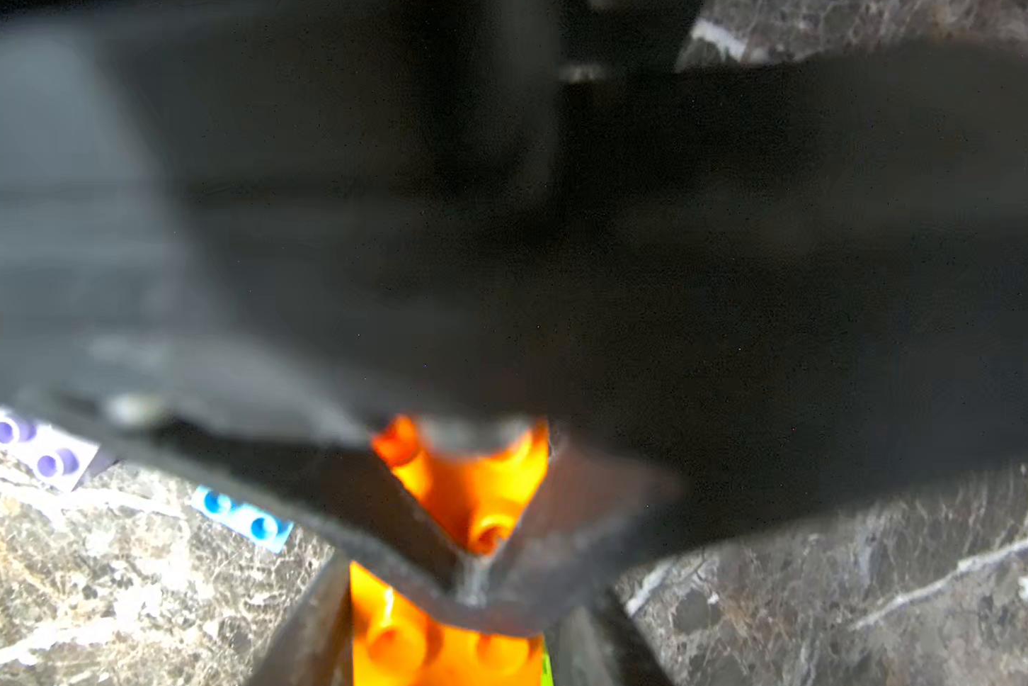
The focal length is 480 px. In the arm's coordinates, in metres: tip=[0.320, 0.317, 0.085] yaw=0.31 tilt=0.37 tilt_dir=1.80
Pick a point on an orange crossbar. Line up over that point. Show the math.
Orange crossbar: pixel (440, 661)
Going straight down, the gripper lands at: (453, 567)
Error right in the picture ≈ -0.003 m
Error up in the picture ≈ -0.003 m
Picture right, in the arm's axes = (cos(yaw), sin(yaw)) = (cos(0.31), sin(0.31)) = (0.952, 0.305)
Picture up, in the arm's axes = (-sin(yaw), cos(yaw)) = (-0.305, 0.952)
Move = error right × picture right + error up × picture up = -0.003 × (0.952, 0.305) + (-0.003) × (-0.305, 0.952) = (-0.002, -0.004) m
Target = tip + move = (0.320, 0.317) + (-0.002, -0.004) = (0.318, 0.313) m
Length of the move = √((-0.002)² + (-0.004)²) = 0.004 m
Lined up to begin with (within 0.02 m)? 0.004 < 0.02, so yes
